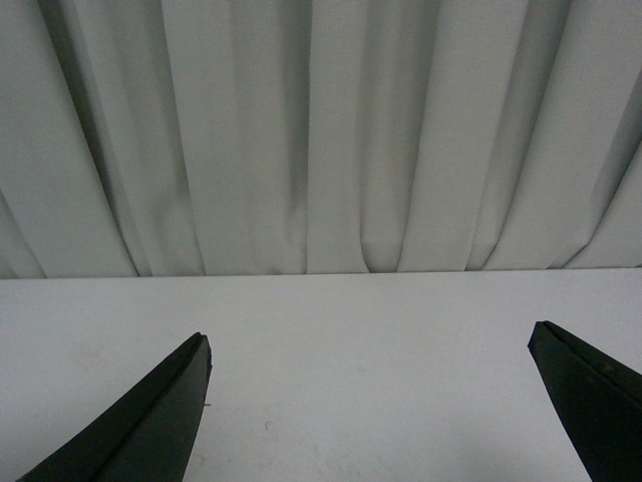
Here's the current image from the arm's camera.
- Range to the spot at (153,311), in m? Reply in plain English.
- The range from the camera to the spot at (153,311) is 0.511 meters.
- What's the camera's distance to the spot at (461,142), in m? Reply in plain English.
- The camera is separated from the spot at (461,142) by 0.430 meters.
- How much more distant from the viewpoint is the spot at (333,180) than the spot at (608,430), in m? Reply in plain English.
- The spot at (333,180) is farther from the camera than the spot at (608,430) by 0.388 meters.
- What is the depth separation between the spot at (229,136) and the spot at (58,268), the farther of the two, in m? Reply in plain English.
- Compared with the spot at (229,136), the spot at (58,268) is farther from the lens by 0.131 meters.
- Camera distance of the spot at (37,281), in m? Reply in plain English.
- The spot at (37,281) is at a depth of 0.570 meters.
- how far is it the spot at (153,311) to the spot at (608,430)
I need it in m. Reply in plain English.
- The 3D distance between the spot at (153,311) and the spot at (608,430) comes to 0.514 meters.
